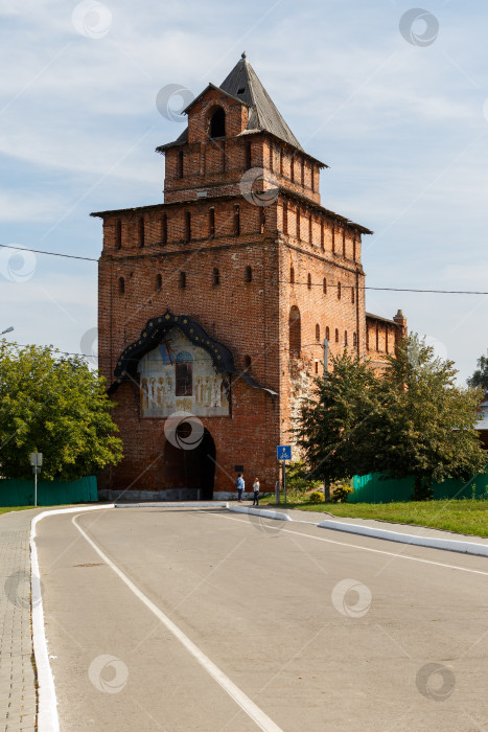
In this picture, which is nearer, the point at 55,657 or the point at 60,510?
the point at 55,657

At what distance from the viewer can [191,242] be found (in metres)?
45.8

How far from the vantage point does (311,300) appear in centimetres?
4656

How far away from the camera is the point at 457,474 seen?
34656 millimetres

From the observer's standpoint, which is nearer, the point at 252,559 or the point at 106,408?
the point at 252,559

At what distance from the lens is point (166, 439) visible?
1822 inches

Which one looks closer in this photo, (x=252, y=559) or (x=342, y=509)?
(x=252, y=559)

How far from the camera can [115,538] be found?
22.2 m

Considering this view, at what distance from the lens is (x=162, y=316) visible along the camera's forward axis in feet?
150

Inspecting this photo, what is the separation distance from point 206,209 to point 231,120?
574cm

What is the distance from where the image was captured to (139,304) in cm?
4756

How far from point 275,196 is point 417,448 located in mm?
16566

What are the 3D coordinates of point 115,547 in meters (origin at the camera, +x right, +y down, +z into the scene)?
(-2.93, 4.13, 19.47)

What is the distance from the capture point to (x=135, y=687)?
695 cm

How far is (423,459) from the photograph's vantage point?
3266cm

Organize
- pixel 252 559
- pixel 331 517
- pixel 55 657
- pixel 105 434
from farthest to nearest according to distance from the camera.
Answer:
pixel 105 434
pixel 331 517
pixel 252 559
pixel 55 657

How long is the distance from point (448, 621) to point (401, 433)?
23970mm

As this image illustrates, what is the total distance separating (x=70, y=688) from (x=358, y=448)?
27.9m

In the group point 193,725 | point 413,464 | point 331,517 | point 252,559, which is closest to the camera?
point 193,725

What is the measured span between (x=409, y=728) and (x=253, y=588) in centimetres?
660

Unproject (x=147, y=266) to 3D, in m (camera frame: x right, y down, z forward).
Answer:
(-5.32, -5.52, 47.28)

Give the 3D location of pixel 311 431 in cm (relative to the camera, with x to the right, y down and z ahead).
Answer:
(292, 281, 3672)

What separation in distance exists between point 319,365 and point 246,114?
14.4 meters
